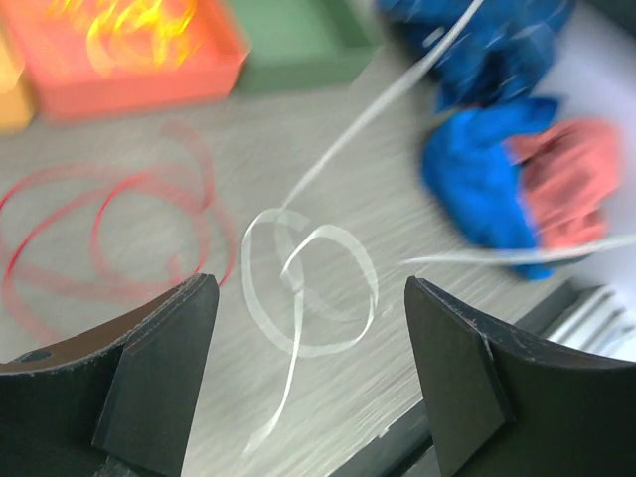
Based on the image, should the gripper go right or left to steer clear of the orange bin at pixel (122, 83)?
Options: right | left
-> right
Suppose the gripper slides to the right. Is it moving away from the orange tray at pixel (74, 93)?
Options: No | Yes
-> Yes
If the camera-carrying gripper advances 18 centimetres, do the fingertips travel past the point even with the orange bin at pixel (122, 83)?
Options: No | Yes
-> No
